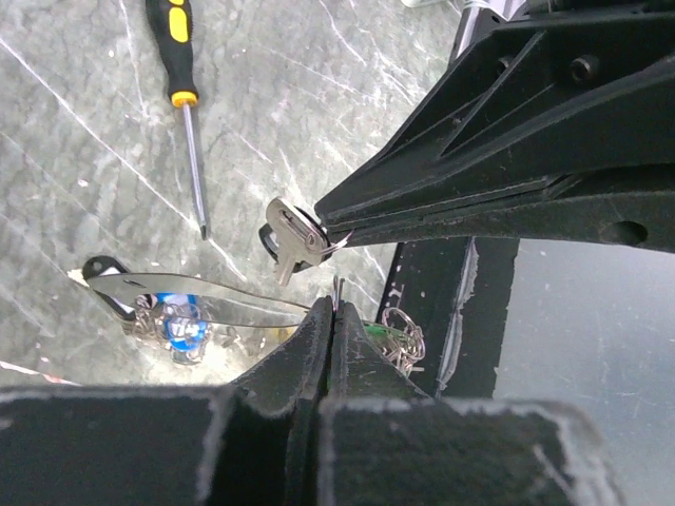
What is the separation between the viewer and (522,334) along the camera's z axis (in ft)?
1.318

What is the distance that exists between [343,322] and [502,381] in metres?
0.311

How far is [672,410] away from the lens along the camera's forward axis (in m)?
0.458

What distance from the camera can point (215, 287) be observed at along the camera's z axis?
12.26 inches

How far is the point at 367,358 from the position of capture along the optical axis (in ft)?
0.307

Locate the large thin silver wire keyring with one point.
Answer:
(227, 293)

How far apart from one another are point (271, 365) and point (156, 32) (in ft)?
1.031

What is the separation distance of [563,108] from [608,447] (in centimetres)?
43.5

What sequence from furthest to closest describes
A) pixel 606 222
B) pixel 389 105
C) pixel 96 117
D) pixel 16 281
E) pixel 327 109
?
pixel 389 105
pixel 327 109
pixel 96 117
pixel 16 281
pixel 606 222

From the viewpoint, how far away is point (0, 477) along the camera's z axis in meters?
0.031

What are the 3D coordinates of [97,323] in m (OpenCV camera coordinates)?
(-0.146, 0.043, 0.283)

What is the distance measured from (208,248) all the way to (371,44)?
0.246 meters

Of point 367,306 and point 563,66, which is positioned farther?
point 367,306

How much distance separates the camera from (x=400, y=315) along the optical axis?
361 millimetres

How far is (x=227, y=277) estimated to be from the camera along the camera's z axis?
0.319 meters

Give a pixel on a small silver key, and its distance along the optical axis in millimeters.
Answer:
[290, 238], 149 millimeters

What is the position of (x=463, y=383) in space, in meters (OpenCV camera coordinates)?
(0.103, 0.106, 0.366)

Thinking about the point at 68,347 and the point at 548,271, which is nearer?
the point at 68,347

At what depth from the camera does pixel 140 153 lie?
31.7 centimetres
